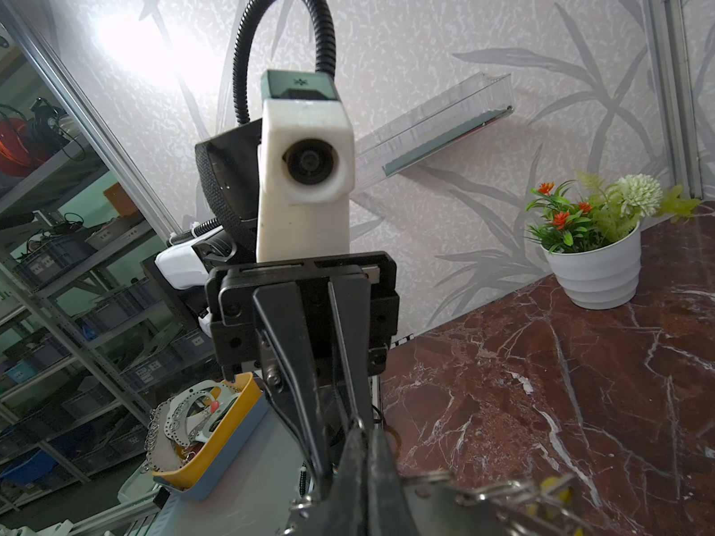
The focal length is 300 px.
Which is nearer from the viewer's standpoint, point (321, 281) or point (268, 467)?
point (321, 281)

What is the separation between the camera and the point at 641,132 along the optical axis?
0.601 m

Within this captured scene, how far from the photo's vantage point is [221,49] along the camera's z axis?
1.928 feet

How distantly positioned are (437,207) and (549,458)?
0.469 m

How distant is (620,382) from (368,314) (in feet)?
1.406

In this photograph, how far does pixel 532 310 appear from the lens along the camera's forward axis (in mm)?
562

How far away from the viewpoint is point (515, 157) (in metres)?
0.630

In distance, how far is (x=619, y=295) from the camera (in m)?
0.462

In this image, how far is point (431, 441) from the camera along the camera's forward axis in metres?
0.448

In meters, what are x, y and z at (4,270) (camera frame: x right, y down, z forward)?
(-2.353, 0.016, 2.051)

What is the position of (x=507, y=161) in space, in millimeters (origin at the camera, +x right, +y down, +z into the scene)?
(318, -210, 634)

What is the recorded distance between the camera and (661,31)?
1.724 ft

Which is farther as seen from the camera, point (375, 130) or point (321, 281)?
point (375, 130)

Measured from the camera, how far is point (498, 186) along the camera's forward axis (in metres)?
0.652

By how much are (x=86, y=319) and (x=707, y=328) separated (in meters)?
3.065

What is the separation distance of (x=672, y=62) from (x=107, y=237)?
2657 millimetres

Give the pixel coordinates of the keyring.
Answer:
(460,508)
